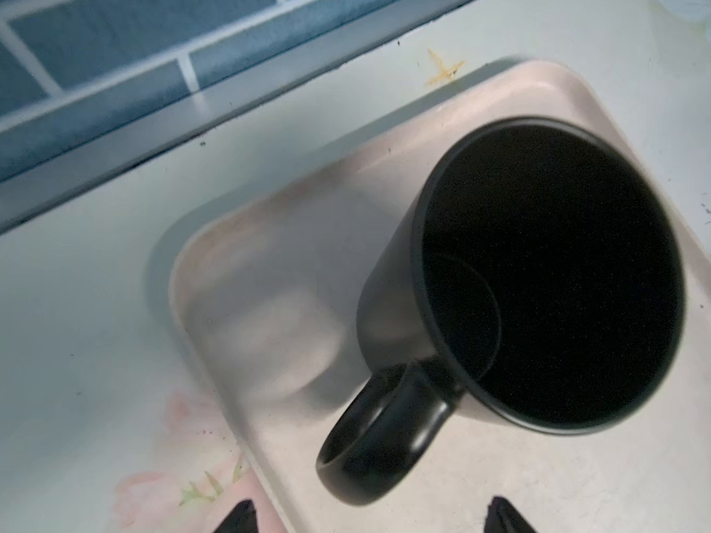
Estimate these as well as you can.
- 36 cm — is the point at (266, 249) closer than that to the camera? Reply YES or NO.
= YES
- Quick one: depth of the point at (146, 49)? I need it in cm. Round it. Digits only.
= 20
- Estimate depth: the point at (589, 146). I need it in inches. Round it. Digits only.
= 4
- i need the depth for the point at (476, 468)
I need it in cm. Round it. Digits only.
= 17
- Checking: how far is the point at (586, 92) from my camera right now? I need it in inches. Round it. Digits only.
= 10
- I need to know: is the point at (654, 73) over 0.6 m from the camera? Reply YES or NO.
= NO
